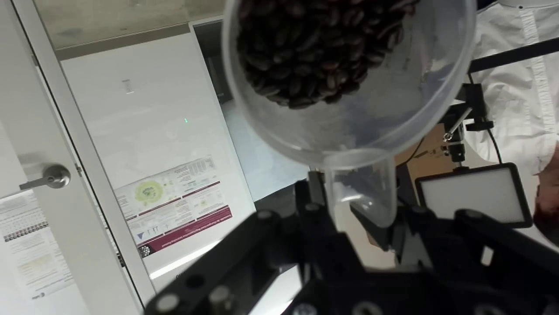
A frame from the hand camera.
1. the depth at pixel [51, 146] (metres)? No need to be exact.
0.99 m from the camera.
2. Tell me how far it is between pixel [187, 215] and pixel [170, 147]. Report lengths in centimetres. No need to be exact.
51 cm or so.
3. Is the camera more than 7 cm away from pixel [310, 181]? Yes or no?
yes
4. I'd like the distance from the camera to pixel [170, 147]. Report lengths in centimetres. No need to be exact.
I'd say 224 cm.
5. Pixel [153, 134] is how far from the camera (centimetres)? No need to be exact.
Approximately 217 cm.
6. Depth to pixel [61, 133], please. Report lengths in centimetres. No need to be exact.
Somewhere near 101 cm.
